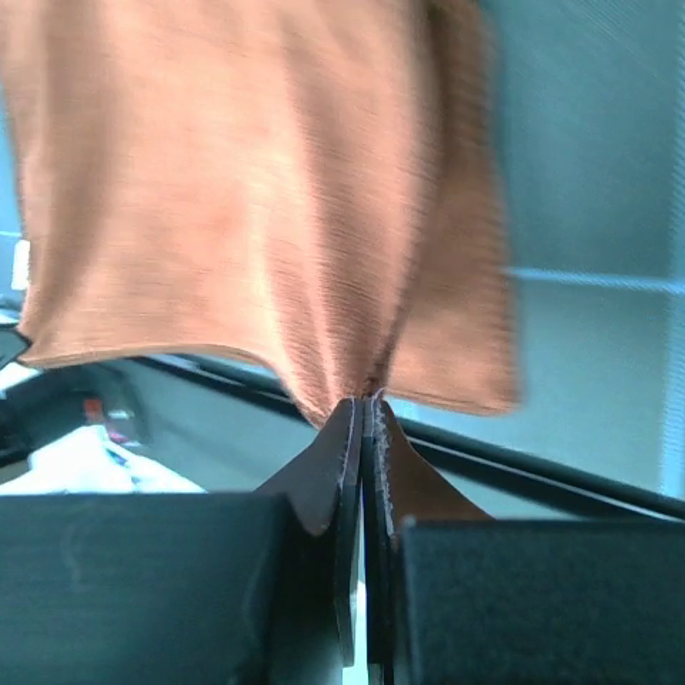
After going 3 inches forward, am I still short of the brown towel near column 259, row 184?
yes
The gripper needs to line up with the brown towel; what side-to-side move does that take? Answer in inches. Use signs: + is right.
-1.7
